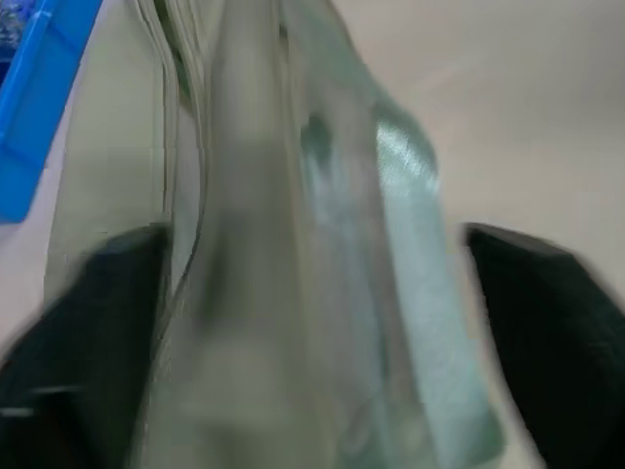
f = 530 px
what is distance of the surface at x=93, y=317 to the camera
2.7 in.

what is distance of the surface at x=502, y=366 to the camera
3.7 in.

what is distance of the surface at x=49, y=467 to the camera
2.6 in.

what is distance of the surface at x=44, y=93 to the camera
16.4 in.

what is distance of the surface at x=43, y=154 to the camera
16.3 in.

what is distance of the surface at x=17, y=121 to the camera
15.4 in.

